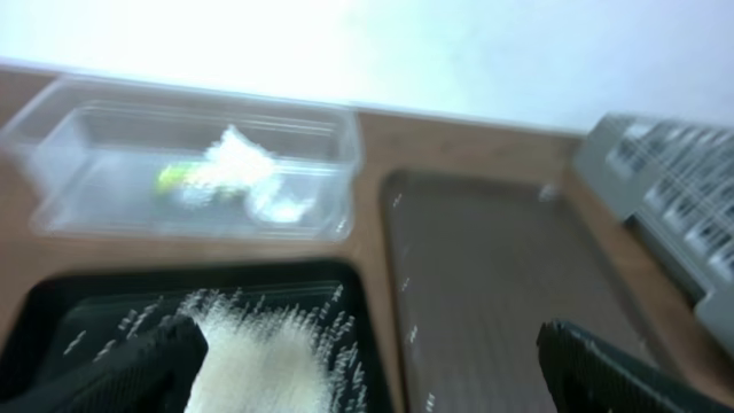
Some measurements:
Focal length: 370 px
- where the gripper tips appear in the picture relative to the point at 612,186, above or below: Below.
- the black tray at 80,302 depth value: 32 centimeters.
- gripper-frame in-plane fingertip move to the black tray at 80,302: Left by 25 centimeters, down by 14 centimeters.
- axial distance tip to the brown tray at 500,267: 31 centimeters.
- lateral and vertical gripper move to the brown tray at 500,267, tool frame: Right by 16 centimeters, down by 20 centimeters.
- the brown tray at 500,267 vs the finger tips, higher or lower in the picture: Higher.
